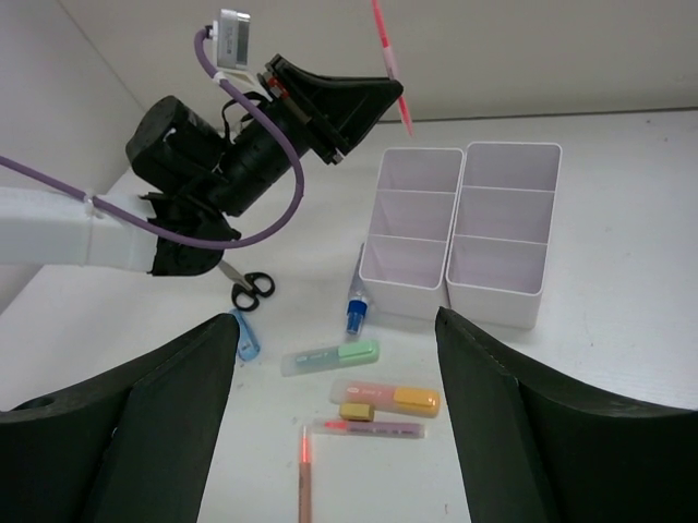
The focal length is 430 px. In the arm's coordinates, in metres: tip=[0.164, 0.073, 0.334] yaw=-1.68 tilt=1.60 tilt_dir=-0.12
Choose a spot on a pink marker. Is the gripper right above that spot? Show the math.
Pink marker: at (388, 57)
Going straight down, the gripper lands at: (449, 517)
Gap right in the picture ≈ 0.027 m (measured parallel to the ground, though from here the point appears left of the landing spot)
Gap up in the picture ≈ 0.324 m
Picture right, in the arm's axes = (cos(yaw), sin(yaw)) = (cos(-1.68), sin(-1.68)) = (-0.109, -0.994)
Picture up, in the arm's axes = (-sin(yaw), cos(yaw)) = (0.994, -0.109)
Move = gap right × picture right + gap up × picture up = 0.027 × (-0.109, -0.994) + 0.324 × (0.994, -0.109) = (0.319, -0.062) m
New position = tip + move = (0.164, 0.073) + (0.319, -0.062) = (0.483, 0.011) m
Length of the move = √(0.319² + (-0.062)²) = 0.325 m
Lined up (within 0.02 m)? 0.325 ≥ 0.02, so no
